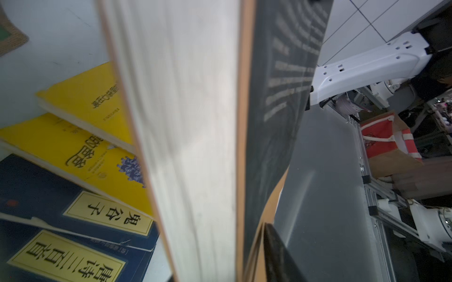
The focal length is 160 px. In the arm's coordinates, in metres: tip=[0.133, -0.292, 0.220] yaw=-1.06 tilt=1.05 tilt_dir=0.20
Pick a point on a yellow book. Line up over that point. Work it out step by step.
Yellow book: pixel (46, 140)
Spot straight below the gripper: (173, 234)
Gap right in the image: about -0.169 m
Gap up in the image: about 0.090 m
Image right, in the arm's axes = (cos(yaw), sin(yaw)) = (cos(-1.06), sin(-1.06)) = (0.489, -0.872)
Image up, in the arm's axes = (-sin(yaw), cos(yaw)) = (0.872, 0.489)
Move = gap right * image right + gap up * image up = -0.169 * (0.489, -0.872) + 0.090 * (0.872, 0.489) = (-0.004, 0.191) m
Target = tip + move = (0.133, -0.292) + (-0.004, 0.191) = (0.129, -0.101) m
Distance to move = sqrt((-0.004)^2 + 0.191^2) = 0.191 m
Lined up before moving (within 0.02 m)? 0.191 >= 0.02, so no
